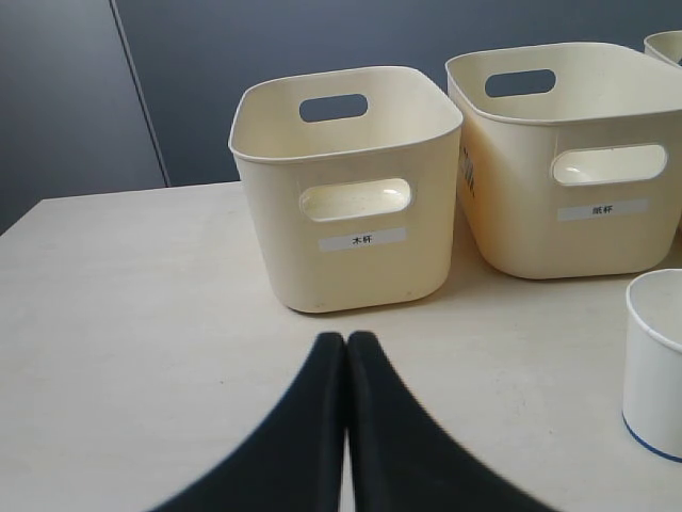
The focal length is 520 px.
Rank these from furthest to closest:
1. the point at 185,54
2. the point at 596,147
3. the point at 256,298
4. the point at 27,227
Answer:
the point at 185,54 → the point at 27,227 → the point at 256,298 → the point at 596,147

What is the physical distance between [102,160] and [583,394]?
98.1cm

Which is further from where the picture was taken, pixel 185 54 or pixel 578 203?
pixel 185 54

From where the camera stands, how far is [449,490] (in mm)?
61

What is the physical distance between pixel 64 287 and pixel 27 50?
2.053 feet

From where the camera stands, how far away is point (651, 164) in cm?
53.2

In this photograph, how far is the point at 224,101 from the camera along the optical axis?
100.1 centimetres

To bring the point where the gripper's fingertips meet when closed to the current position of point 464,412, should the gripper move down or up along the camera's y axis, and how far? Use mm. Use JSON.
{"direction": "down", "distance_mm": 90}

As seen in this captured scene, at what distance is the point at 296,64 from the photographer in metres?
0.97

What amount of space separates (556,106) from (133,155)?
797mm

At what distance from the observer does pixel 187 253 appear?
581mm

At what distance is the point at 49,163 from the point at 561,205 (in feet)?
3.26

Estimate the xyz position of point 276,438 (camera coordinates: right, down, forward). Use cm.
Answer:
(-0.9, 2.9, 7.5)

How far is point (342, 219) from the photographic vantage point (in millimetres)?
410

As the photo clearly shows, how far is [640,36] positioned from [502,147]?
70.6 centimetres

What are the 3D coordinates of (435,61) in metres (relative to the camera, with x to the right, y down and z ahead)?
(0.175, -0.311, 0.959)

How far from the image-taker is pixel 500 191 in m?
0.44

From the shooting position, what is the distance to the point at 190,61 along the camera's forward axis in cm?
96.5

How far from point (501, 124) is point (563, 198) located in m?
0.08

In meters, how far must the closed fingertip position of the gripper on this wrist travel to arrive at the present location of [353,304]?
0.34

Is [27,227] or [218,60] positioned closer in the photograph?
[27,227]

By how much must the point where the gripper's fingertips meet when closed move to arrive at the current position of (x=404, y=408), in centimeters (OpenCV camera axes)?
(0.9, -0.4, -3.7)

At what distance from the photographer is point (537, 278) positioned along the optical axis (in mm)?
473

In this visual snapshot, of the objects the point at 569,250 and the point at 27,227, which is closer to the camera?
the point at 569,250

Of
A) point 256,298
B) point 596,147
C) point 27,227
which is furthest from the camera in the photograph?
point 27,227

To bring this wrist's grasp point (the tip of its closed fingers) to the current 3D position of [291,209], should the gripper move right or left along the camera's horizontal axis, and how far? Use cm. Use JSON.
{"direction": "left", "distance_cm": 3.8}

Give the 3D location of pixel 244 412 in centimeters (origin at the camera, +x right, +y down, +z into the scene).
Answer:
(-6.7, 12.8, 37.6)
